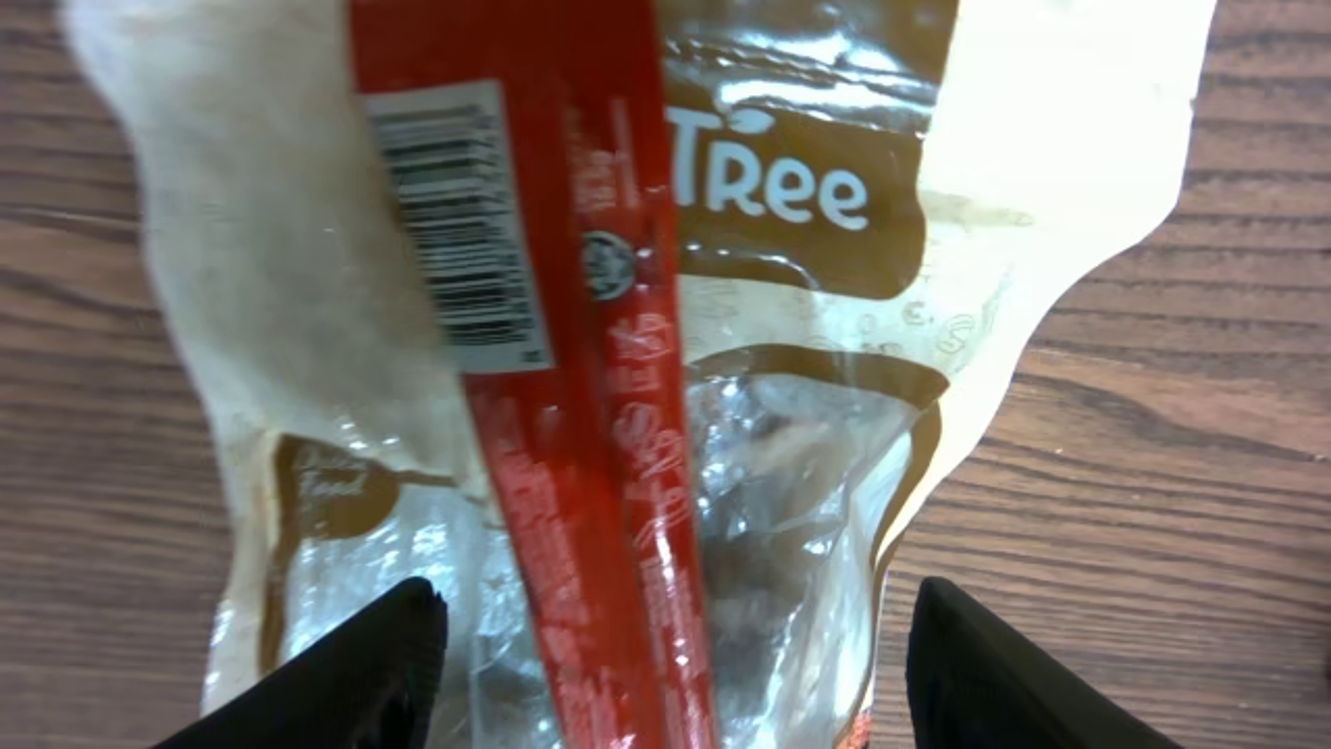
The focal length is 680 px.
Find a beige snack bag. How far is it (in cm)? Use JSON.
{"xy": [930, 144], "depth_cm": 9.2}
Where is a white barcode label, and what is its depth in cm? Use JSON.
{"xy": [441, 127], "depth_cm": 6.9}
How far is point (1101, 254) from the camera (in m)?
0.11
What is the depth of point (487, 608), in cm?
11.8
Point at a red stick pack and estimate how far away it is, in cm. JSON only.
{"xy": [510, 84], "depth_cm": 6.7}
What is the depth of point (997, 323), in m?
0.11
